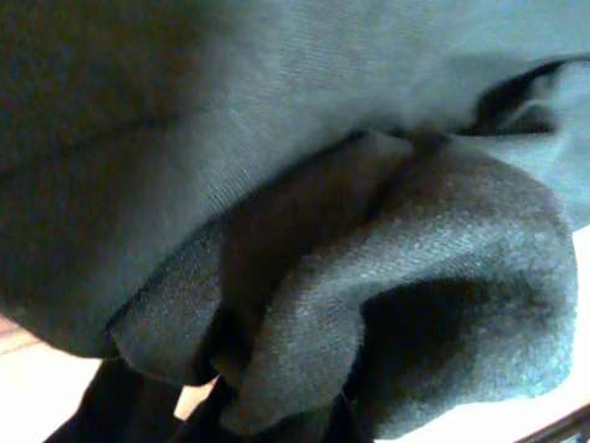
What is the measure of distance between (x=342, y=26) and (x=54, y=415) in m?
0.209

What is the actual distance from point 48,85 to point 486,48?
0.541 feet

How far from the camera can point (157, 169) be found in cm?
11.6

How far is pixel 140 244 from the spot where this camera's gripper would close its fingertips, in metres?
0.051

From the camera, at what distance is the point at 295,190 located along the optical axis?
0.426 feet

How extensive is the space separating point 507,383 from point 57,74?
0.477ft

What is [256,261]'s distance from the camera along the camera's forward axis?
11.7 cm

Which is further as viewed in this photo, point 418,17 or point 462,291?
point 418,17

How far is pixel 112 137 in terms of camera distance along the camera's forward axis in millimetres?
119

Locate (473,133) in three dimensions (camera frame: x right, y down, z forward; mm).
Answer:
(84, -41, 191)

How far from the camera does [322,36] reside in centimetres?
13.5

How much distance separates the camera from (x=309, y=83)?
13.9 centimetres

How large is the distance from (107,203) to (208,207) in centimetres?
2.9

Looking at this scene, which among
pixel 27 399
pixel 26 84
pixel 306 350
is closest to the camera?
pixel 306 350

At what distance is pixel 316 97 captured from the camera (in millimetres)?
143

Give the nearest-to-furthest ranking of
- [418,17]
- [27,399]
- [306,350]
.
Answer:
[306,350]
[418,17]
[27,399]

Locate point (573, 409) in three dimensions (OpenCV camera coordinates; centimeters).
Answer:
(30.7, 20.7, 44.7)

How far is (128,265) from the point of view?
4.36 inches

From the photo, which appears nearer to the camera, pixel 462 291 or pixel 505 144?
pixel 462 291

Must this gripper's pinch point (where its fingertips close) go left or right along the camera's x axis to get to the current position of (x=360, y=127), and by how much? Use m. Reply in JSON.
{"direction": "right", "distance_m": 0.030}

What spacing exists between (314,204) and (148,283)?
0.055 metres

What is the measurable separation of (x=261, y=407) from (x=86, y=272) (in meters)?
0.064

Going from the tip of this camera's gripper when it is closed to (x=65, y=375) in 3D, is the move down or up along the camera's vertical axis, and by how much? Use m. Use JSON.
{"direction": "down", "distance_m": 0.035}

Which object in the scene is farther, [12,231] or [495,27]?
[495,27]

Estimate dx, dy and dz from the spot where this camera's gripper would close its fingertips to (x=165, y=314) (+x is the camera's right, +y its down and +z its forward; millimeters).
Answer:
(-31, -8, 14)

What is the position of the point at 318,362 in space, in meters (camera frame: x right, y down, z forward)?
(0.005, 0.029, 0.083)

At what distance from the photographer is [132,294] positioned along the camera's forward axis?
11.1 centimetres
